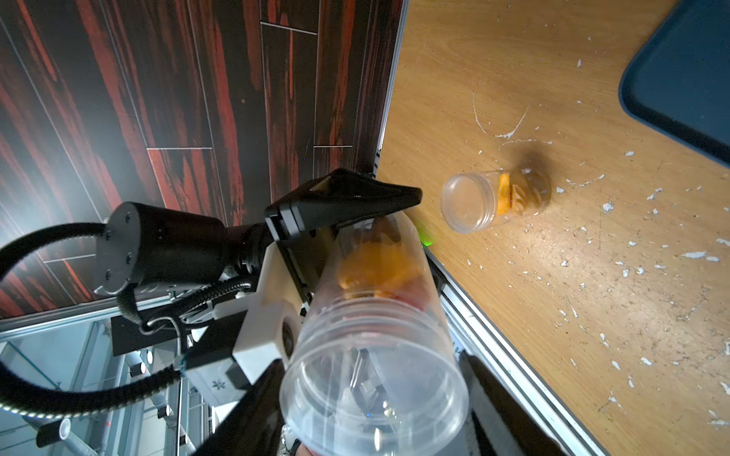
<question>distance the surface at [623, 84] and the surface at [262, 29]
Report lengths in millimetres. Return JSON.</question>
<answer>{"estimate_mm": 556}</answer>
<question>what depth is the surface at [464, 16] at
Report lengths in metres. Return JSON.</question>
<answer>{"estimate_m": 0.397}</answer>
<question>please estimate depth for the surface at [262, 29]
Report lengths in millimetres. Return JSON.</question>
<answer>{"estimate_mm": 486}</answer>
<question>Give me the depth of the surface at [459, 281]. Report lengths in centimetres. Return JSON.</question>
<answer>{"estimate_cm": 48.1}</answer>
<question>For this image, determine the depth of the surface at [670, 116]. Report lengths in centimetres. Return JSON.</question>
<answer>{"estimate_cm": 22.6}</answer>
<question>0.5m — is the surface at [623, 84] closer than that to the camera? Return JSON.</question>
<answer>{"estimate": true}</answer>
